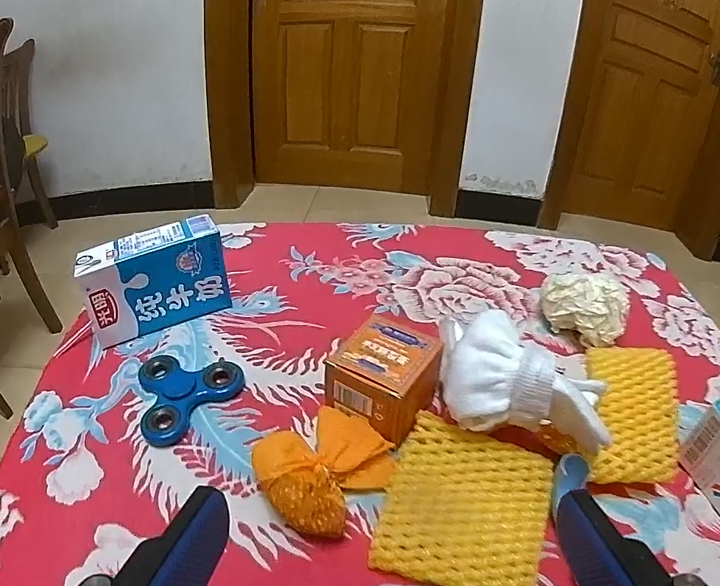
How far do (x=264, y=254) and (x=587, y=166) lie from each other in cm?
188.0

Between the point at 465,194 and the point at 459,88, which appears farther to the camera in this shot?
the point at 465,194

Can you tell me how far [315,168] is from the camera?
6.487 feet

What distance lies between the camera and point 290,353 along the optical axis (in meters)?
0.292

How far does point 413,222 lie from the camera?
1.736 m

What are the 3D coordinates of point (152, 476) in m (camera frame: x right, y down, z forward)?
(-0.113, 0.093, 0.209)

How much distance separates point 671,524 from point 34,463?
371 mm

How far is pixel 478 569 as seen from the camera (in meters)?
0.159

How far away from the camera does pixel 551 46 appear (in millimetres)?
1373

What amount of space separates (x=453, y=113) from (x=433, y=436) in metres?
1.575

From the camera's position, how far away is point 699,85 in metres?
1.515

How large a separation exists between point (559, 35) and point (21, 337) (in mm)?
2105

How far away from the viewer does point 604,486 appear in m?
0.203

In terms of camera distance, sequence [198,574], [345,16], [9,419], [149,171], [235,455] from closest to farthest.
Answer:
[198,574] < [235,455] < [9,419] < [345,16] < [149,171]

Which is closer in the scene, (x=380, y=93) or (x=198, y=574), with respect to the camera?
(x=198, y=574)

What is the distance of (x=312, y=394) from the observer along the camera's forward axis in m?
0.261

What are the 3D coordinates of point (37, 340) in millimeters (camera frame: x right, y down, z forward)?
(-1035, 103, 1180)

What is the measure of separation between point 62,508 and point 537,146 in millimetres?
1788

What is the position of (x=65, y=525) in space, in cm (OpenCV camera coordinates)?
(-16.0, 11.3, 17.8)

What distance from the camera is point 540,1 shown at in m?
1.279

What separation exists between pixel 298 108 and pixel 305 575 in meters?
1.928

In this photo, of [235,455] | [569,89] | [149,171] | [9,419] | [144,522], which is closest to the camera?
[144,522]

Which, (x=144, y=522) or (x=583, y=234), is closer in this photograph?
(x=144, y=522)
